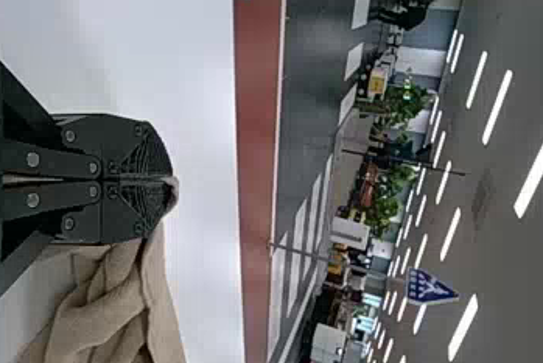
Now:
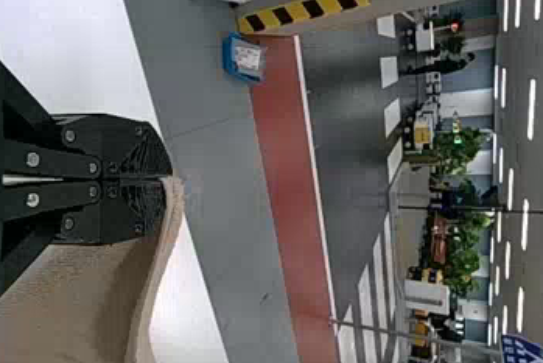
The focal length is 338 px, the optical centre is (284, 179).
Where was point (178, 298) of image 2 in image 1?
[223, 202]
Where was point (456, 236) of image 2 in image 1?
[383, 184]
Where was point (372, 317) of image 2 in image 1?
[302, 243]
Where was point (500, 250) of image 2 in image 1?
[416, 201]
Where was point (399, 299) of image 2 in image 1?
[325, 232]
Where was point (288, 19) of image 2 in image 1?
out of view
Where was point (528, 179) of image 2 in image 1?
[456, 144]
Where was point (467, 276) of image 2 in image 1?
[386, 220]
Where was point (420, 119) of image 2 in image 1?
[378, 68]
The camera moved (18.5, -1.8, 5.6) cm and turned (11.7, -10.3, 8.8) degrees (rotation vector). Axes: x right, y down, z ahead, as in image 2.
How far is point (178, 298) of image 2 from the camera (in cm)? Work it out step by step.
In image 1: (223, 202)
Lens distortion: small
Corrected for the turn = (223, 202) rotated by (-11.7, 10.3, -8.8) degrees = (293, 277)
Disparity in x = 293 - 178 = 115 px
Pixels from centre = 293 - 284 = 9 px
Depth = (focal length × move right - pixels from centre × move ahead) / disparity = (338 × 18.5 - 9 × 5.6) / 115 = (6253 - 50.4) / 115 = 6202.6 / 115 = 53.9 cm
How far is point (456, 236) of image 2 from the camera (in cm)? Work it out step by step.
In image 1: (383, 184)
Lens distortion: small
Corrected for the turn = (383, 184) rotated by (-11.7, 10.3, -8.8) degrees = (461, 235)
Disparity in x = 461 - 456 = 5 px, too small to triangulate
Depth by eye ≈ 1013.1 cm
